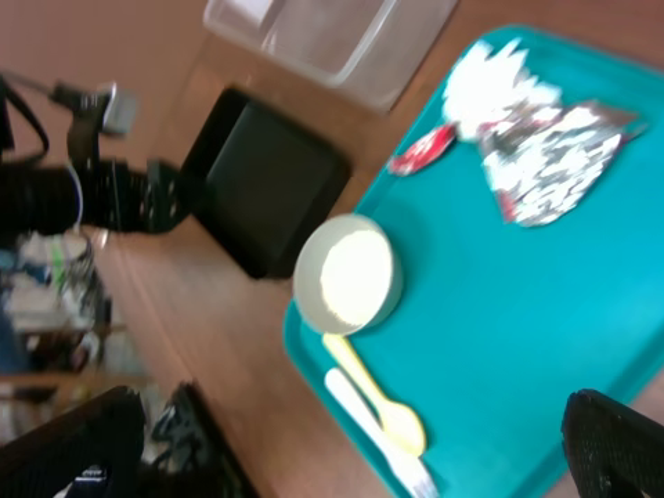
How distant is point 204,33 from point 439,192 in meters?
0.58

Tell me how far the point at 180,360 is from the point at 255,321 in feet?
0.52

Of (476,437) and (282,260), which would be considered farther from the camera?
(282,260)

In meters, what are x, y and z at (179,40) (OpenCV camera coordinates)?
(-0.262, -0.358, 0.778)

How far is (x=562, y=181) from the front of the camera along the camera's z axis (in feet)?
1.17

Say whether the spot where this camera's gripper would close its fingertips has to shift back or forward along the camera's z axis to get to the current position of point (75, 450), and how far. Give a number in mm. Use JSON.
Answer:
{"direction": "back", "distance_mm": 21}

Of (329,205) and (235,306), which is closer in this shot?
(329,205)

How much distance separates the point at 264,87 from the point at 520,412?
0.54m

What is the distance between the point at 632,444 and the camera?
7.0 centimetres

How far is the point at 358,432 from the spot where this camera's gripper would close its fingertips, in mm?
375

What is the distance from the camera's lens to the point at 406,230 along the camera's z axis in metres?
0.46

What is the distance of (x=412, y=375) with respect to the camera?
426 mm

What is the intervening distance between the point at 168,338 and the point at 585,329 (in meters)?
0.56

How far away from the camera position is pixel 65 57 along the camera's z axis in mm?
695

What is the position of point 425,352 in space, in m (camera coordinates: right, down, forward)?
(0.089, 0.098, 0.422)

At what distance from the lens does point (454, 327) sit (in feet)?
1.34

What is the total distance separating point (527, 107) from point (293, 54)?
381 mm

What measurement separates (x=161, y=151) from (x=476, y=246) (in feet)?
2.02

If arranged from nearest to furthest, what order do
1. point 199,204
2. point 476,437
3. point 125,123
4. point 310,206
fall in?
point 476,437
point 125,123
point 199,204
point 310,206

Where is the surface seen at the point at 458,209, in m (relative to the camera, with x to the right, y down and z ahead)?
(0.123, -0.038, 0.432)

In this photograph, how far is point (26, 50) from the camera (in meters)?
0.67

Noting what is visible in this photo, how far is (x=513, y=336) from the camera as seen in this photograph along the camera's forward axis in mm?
376

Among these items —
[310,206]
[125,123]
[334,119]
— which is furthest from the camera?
[334,119]

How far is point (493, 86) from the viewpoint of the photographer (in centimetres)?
39.0

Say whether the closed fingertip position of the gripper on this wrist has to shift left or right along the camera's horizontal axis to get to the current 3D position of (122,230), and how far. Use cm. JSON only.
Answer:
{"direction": "left", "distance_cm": 18.7}

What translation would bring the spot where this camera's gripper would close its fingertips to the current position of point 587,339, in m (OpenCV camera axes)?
(0.196, 0.037, 0.247)
